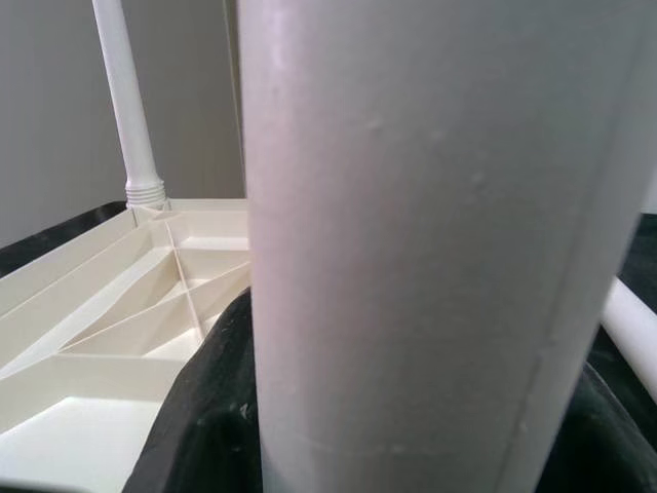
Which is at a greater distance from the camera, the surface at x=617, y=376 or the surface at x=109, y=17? the surface at x=109, y=17
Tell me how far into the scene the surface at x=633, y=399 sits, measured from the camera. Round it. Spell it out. twenty-five centimetres
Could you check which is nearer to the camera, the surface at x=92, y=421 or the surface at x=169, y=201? the surface at x=92, y=421
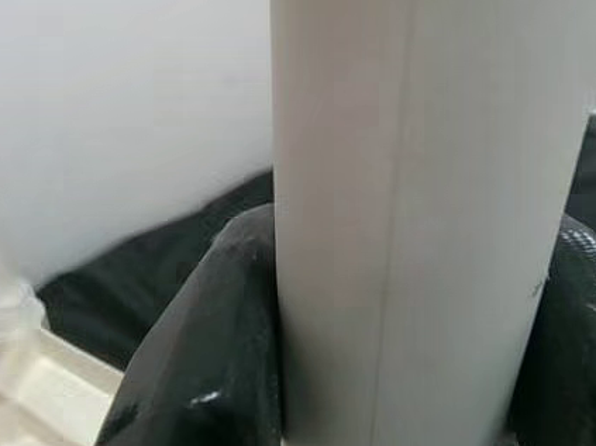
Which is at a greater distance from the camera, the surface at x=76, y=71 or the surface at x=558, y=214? the surface at x=76, y=71
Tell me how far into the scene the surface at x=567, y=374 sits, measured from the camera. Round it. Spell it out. six centimetres
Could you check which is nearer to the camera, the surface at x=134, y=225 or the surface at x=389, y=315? the surface at x=389, y=315
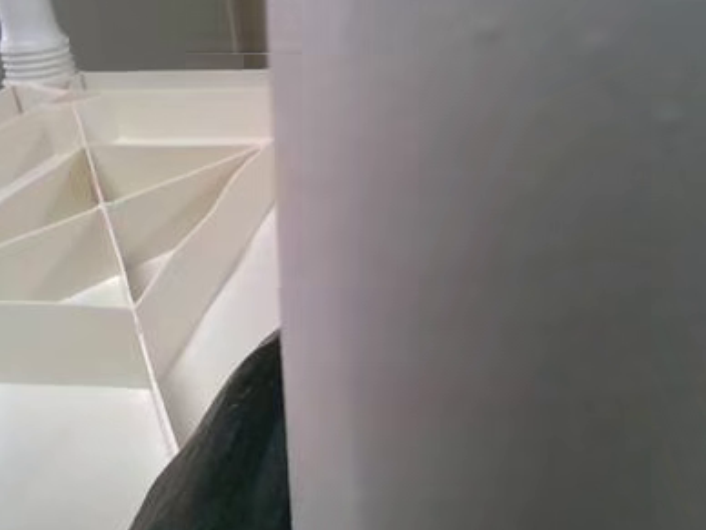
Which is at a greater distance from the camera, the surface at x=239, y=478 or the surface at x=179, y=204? the surface at x=179, y=204
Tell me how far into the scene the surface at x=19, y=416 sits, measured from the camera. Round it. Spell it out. twenty-four centimetres
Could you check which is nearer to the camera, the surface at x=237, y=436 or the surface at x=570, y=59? the surface at x=570, y=59
